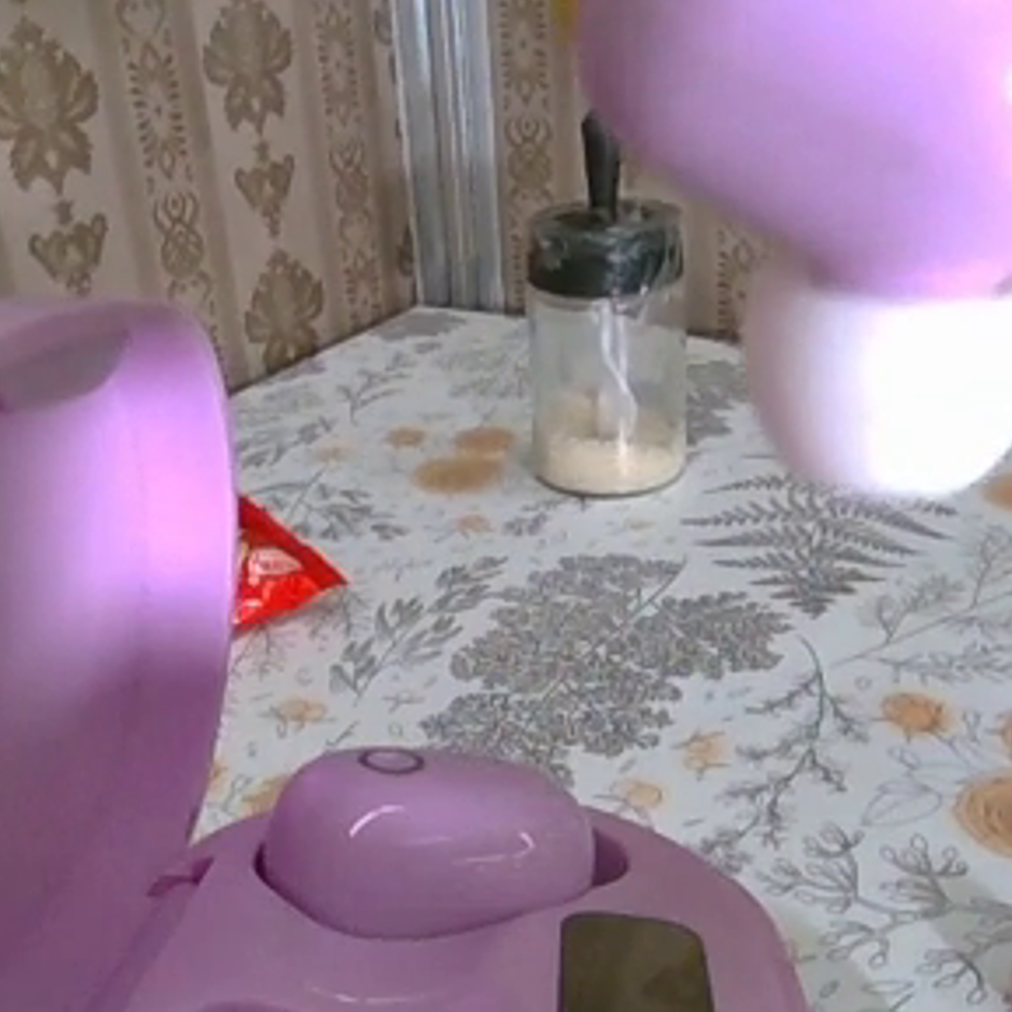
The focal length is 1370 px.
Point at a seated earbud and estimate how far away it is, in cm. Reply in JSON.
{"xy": [404, 828], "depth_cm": 8.2}
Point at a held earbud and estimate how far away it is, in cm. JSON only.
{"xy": [863, 78], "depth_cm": 4.8}
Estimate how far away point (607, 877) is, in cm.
9.2
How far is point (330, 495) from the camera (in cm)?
59.8
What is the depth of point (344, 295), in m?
0.816
